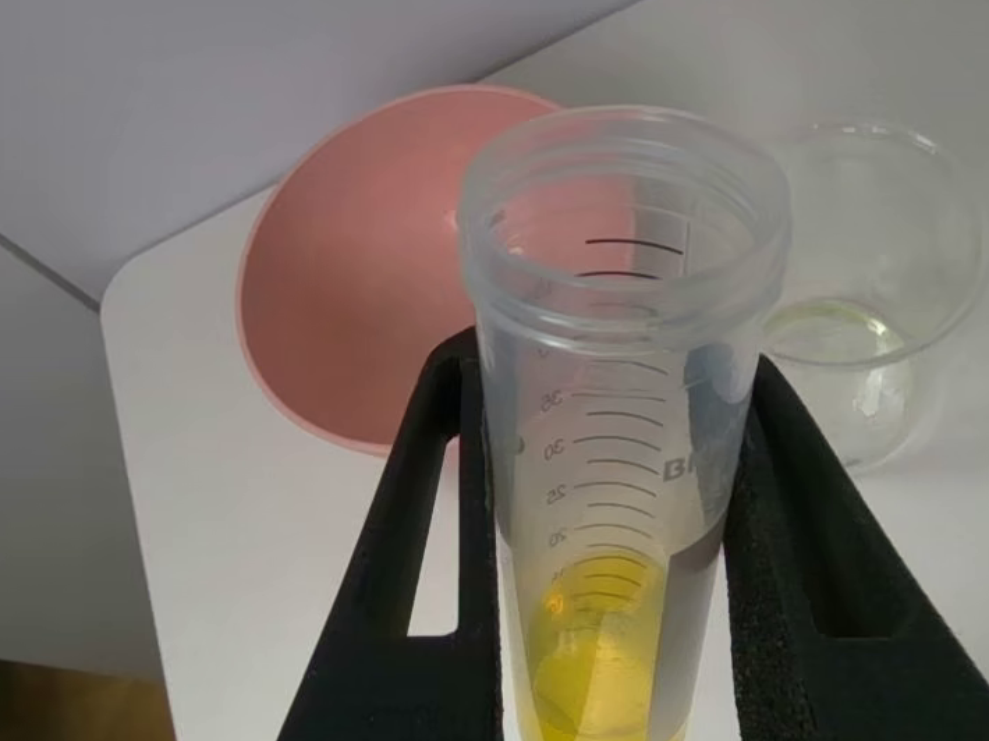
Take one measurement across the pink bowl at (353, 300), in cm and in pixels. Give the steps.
Physical span ~ 14.2 cm
Opposite edges: (303, 425), (437, 88)
Span in the image = sqrt((437 - 303)**2 + (425 - 88)**2) = 363 px
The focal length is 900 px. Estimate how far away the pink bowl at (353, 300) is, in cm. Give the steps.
Distance = focal length * physical span / span in the image = 900 * 14.2 / 363 = 35.2 cm
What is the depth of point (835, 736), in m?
0.07
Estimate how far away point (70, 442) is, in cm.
58.7
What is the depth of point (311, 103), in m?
0.42
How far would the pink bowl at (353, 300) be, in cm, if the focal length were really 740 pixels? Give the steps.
Distance = focal length * physical span / span in the image = 740 * 14.2 / 363 = 28.9 cm
